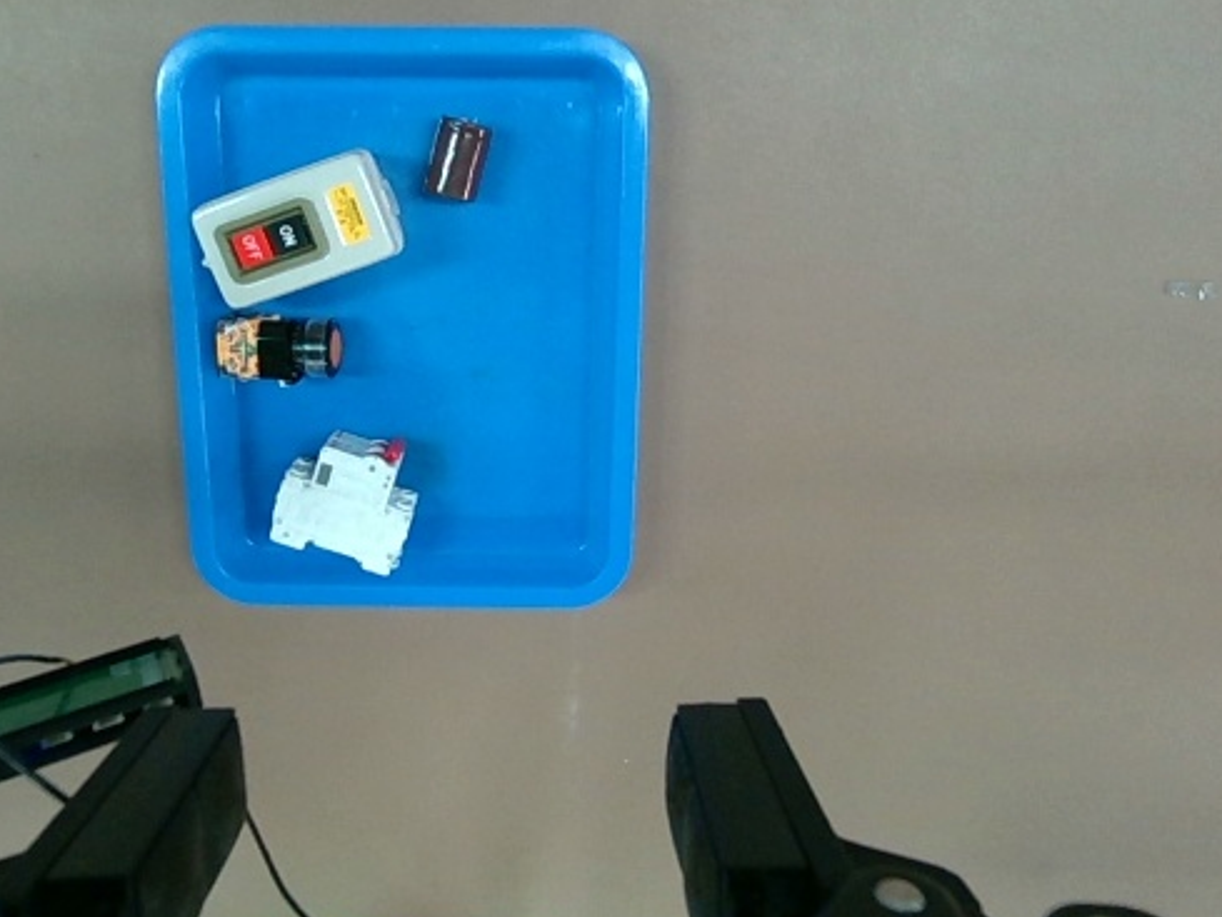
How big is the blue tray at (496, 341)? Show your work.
Actual size ≈ 32.9 cm
Edge pixels: (402, 28), (402, 603)
Apparent size = 603 - 28 = 575 px
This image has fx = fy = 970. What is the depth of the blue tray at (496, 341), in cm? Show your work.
Distance = focal length × actual size / apparent size = 970 × 32.9 / 575 = 55.5 cm
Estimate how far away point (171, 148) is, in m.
0.52
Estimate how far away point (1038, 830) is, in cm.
66.7
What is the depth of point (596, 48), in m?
0.51
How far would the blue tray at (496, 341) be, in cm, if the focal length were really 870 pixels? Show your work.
Distance = focal length × actual size / apparent size = 870 × 32.9 / 575 = 49.8 cm
